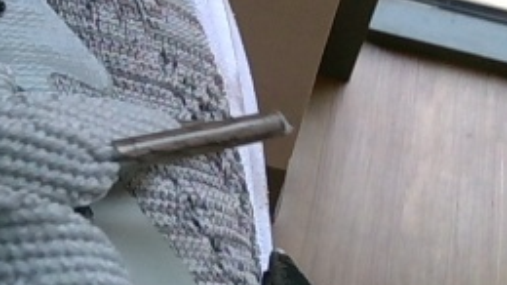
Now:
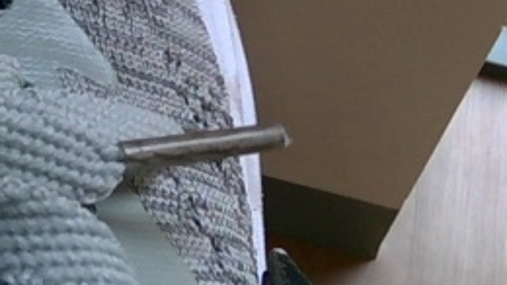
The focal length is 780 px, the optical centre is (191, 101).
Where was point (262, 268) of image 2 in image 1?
on the gripper
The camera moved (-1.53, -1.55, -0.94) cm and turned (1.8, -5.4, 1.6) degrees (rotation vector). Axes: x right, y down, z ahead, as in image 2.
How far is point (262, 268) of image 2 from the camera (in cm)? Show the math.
Match in image 1: it moves with the camera, so can't triangulate
Estimated depth ≈ 9.2 cm
